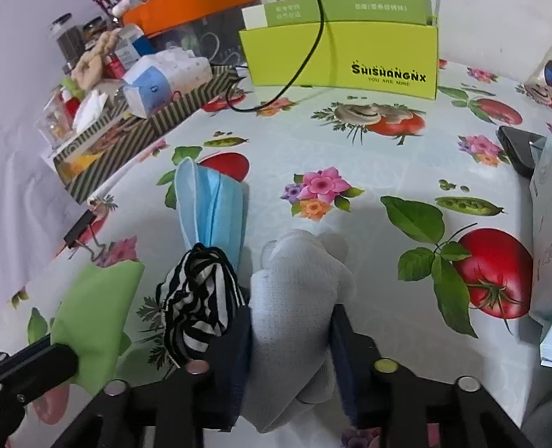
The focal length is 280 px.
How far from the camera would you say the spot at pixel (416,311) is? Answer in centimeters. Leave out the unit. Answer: 13.4
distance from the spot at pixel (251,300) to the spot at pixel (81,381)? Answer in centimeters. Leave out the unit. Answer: 10.1
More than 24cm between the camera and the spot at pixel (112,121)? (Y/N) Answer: Y.
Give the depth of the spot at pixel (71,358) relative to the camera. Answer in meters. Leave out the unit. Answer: 0.098
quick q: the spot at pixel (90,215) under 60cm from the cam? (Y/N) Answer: Y.
